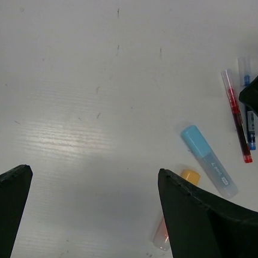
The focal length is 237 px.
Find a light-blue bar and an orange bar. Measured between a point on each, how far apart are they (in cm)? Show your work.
Light-blue bar: pixel (209, 161), depth ≈ 33.0 cm
Orange bar: pixel (189, 175), depth ≈ 32.8 cm
Gap across the image ≈ 3.4 cm
Depth gap = 33.0 - 32.8 = 0.2 cm
Distance = √(gap across the image² + depth gap²) = √(3.4² + 0.2²) = 3.4 cm
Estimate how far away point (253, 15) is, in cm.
35.8
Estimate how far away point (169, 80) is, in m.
0.35
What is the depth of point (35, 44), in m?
0.34
